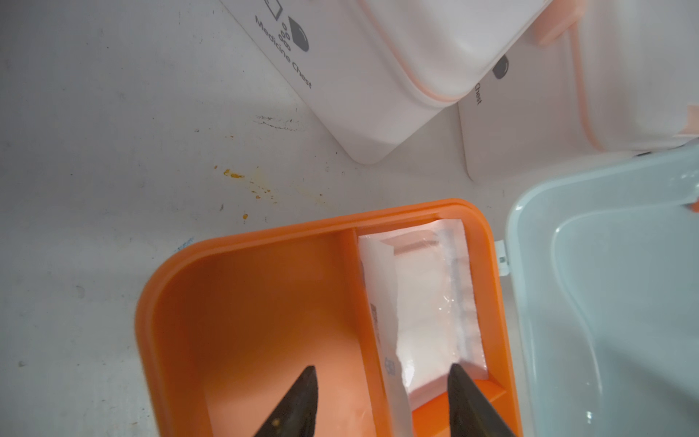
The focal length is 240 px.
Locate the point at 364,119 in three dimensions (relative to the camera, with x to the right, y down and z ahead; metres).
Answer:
(-0.002, -0.076, 0.177)

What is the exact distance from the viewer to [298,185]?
22.9 cm

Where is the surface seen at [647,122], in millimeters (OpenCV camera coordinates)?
(179, -66, 156)

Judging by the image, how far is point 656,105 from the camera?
154 mm

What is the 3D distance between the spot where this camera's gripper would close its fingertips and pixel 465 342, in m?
0.088

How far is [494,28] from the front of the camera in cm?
10.8

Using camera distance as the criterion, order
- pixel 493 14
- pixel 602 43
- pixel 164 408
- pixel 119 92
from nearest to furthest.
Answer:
pixel 164 408, pixel 493 14, pixel 602 43, pixel 119 92

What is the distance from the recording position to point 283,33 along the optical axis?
172 mm

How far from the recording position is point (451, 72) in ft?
0.383

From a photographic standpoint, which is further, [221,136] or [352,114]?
[221,136]

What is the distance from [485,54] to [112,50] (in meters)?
0.263

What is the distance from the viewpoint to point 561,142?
193 millimetres

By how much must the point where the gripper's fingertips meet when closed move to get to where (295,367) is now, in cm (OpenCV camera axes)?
(-4.8, 3.4, 6.7)

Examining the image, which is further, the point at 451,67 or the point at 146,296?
the point at 451,67

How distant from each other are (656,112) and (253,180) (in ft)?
0.955

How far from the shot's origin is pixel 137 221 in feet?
0.603

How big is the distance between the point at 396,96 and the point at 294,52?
0.097 metres

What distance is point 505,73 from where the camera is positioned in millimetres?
229

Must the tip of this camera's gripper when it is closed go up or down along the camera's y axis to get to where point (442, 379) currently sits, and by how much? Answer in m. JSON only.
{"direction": "down", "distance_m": 0.037}

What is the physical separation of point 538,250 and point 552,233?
20mm

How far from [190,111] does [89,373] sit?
0.193 m

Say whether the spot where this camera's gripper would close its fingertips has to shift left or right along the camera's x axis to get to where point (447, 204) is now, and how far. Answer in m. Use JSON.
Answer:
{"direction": "right", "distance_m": 0.046}

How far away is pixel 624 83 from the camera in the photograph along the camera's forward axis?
158mm

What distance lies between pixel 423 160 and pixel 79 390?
13.39 inches

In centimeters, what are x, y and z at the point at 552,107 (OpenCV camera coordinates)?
(14.8, -9.4, 19.6)

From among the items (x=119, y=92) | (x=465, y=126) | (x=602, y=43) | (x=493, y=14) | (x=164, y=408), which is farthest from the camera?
(x=465, y=126)

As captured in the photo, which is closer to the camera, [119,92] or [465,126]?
[119,92]
